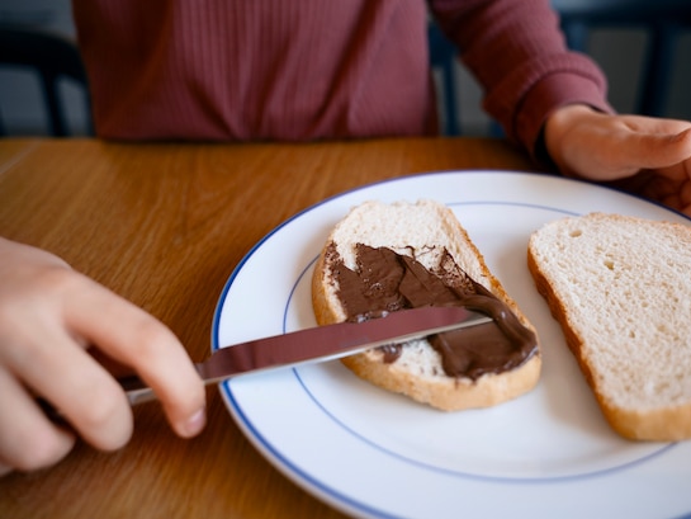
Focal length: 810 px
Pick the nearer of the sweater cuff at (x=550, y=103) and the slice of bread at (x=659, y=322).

the slice of bread

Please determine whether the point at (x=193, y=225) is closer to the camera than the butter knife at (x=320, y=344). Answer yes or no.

no

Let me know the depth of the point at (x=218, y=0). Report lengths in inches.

18.3 in

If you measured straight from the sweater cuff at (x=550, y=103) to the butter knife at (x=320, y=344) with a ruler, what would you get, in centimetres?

22.1 cm

